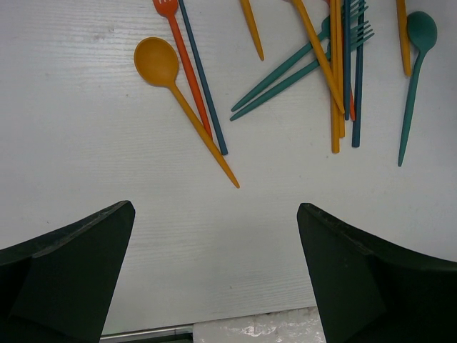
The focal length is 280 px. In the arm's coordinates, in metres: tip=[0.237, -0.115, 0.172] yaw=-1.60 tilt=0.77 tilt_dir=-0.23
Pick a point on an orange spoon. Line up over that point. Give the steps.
Orange spoon: at (161, 64)
Going straight down, the gripper lands at: (193, 172)
Error right in the image ≈ -0.031 m
Error up in the image ≈ 0.108 m
Image right, in the arm's axes = (cos(yaw), sin(yaw)) = (cos(-1.60), sin(-1.60)) = (-0.029, -1.000)
Image up, in the arm's axes = (-sin(yaw), cos(yaw)) = (1.000, -0.029)
Move = error right × image right + error up × image up = -0.031 × (-0.029, -1.000) + 0.108 × (1.000, -0.029) = (0.109, 0.028) m
New position = tip + move = (0.237, -0.115) + (0.109, 0.028) = (0.346, -0.087) m
Distance to move = √(0.109² + 0.028²) = 0.113 m
Lined up before moving (within 0.02 m)? 0.113 ≥ 0.02, so no
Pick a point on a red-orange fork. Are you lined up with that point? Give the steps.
Red-orange fork: at (182, 50)
Going straight down, the gripper lands at: (193, 172)
Error right in the image ≈ -0.011 m
Error up in the image ≈ 0.123 m
Image right, in the arm's axes = (cos(yaw), sin(yaw)) = (cos(-1.60), sin(-1.60)) = (-0.029, -1.000)
Image up, in the arm's axes = (-sin(yaw), cos(yaw)) = (1.000, -0.029)
Move = error right × image right + error up × image up = -0.011 × (-0.029, -1.000) + 0.123 × (1.000, -0.029) = (0.123, 0.007) m
New position = tip + move = (0.237, -0.115) + (0.123, 0.007) = (0.360, -0.108) m
Distance to move = √(0.123² + 0.007²) = 0.123 m
Lined up (within 0.02 m)? 0.123 ≥ 0.02, so no
